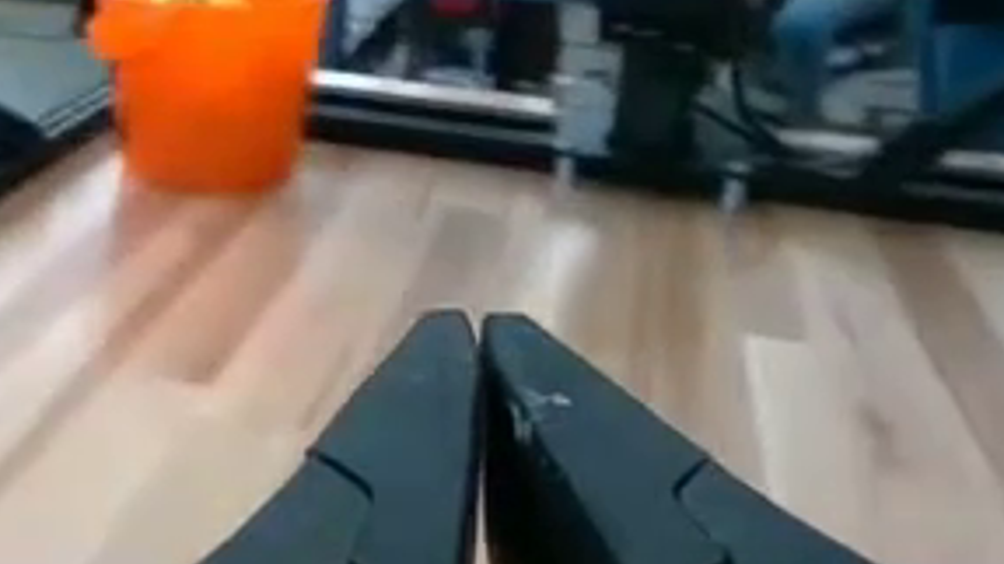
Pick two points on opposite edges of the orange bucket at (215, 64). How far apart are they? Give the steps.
Real size: about 11.8 cm
Edge pixels: (113, 77), (313, 77)
Size in the image = 313 - 113 = 200 px
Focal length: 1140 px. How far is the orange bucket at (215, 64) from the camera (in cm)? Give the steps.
Depth = focal length * real size / size in the image = 1140 * 11.8 / 200 = 67.3 cm
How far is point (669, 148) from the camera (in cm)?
74.1
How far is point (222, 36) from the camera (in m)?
0.639
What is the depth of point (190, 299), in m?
0.548
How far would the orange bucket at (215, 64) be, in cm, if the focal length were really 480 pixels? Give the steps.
Depth = focal length * real size / size in the image = 480 * 11.8 / 200 = 28.3 cm
